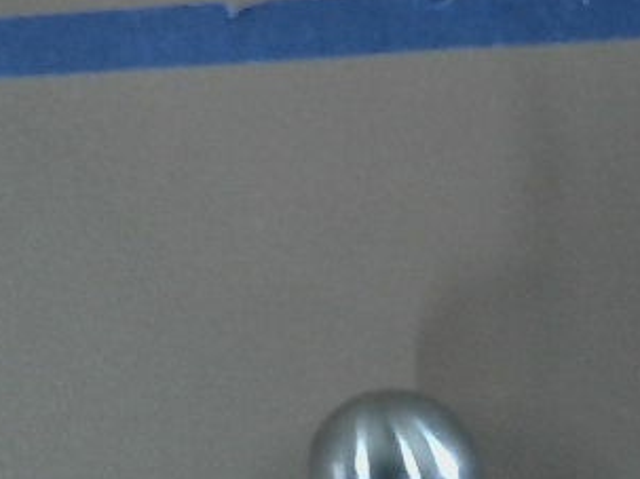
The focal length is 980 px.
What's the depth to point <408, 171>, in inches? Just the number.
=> 6.1
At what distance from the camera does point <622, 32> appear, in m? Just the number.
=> 0.148
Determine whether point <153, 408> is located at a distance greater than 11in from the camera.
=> no
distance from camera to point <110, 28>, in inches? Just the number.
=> 6.2
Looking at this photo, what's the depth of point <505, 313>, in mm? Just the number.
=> 157
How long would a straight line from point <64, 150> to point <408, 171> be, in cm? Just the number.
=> 5.7
